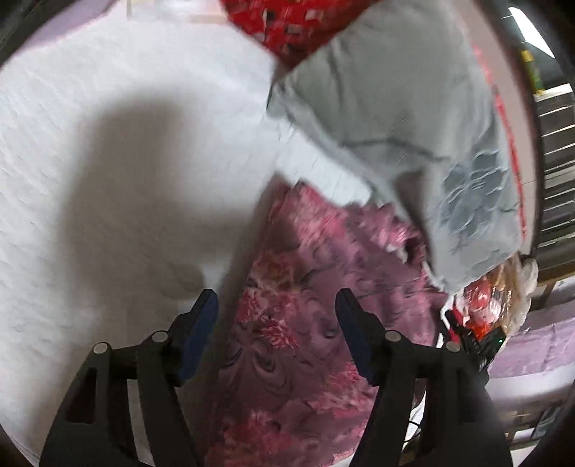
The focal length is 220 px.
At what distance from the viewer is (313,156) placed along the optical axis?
0.731 feet

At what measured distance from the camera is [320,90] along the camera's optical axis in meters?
0.193

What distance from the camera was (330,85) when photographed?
0.611 ft

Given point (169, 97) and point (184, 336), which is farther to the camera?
point (169, 97)

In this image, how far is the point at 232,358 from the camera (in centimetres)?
12.2

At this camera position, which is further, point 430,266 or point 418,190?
point 430,266

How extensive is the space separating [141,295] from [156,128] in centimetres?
11.9

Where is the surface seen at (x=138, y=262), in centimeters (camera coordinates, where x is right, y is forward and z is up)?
(-8.5, 11.3, -1.5)

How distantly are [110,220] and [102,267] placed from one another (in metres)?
0.029

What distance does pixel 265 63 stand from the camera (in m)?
0.229

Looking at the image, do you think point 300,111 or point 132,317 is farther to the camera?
point 300,111

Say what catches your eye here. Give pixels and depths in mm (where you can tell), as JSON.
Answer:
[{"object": "grey-blue pillow", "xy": [413, 125], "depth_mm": 179}, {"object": "pink floral garment", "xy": [302, 323]}, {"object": "colourful packet", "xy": [482, 305]}, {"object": "white quilted bed", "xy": [107, 161], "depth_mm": 108}]

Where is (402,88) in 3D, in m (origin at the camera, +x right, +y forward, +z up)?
(0.122, 0.158, 0.149)

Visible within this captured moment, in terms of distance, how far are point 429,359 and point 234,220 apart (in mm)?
146

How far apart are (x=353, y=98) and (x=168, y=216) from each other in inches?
8.04

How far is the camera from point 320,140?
224mm

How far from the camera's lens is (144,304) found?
109 millimetres

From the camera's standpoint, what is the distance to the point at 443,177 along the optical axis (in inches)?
7.91
